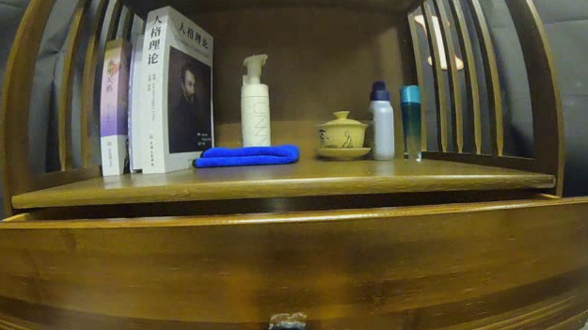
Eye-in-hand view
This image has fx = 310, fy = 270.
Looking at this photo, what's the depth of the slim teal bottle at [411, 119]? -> 48.3 centimeters.
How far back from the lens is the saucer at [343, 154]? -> 44.7 centimeters.
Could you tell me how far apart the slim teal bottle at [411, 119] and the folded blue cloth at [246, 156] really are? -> 27.6 centimeters.
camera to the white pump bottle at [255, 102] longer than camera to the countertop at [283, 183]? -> Yes.
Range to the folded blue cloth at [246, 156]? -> 41.2 centimeters.
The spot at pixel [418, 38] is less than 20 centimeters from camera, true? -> No.
